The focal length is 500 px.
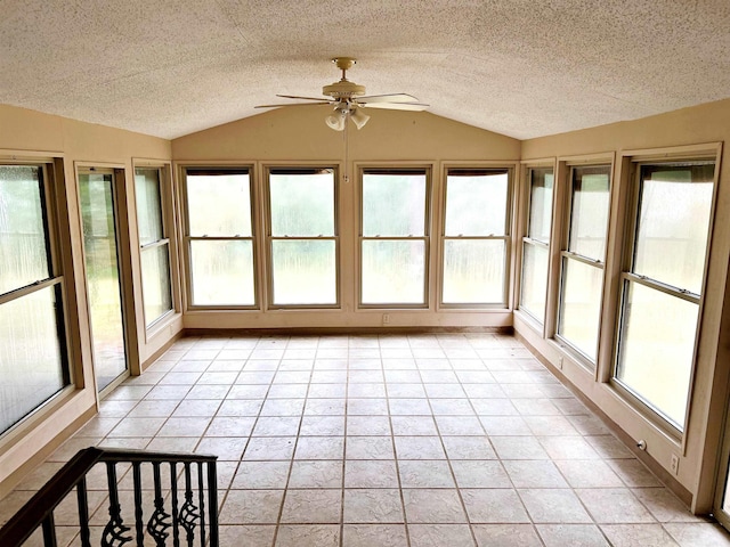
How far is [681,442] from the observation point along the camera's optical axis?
2.98 meters

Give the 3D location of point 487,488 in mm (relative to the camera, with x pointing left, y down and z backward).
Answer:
(-779, 1366, -3148)

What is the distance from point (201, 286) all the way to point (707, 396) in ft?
17.2

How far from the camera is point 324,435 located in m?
3.78

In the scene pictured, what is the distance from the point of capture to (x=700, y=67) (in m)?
2.31

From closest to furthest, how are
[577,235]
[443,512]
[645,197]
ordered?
1. [443,512]
2. [645,197]
3. [577,235]

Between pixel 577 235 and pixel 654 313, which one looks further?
pixel 577 235

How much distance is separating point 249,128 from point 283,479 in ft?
13.1

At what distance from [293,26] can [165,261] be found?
12.9ft

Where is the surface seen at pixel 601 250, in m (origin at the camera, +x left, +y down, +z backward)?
(-1.98, -0.20, -4.14)

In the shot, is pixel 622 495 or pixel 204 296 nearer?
pixel 622 495

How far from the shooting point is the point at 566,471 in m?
3.33

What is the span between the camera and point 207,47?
2791 millimetres

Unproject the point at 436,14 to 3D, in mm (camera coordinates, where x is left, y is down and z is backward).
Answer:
(-336, -1222, -2334)

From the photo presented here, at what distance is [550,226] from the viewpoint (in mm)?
5074

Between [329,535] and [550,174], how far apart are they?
13.5 feet

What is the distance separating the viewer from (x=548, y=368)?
5066 mm

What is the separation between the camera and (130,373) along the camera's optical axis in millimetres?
4898

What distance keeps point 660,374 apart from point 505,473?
125cm

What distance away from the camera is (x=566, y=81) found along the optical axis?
3.11 metres

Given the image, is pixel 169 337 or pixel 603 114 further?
pixel 169 337

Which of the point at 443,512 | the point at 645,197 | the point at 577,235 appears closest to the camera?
the point at 443,512

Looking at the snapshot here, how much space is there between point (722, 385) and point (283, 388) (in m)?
3.35
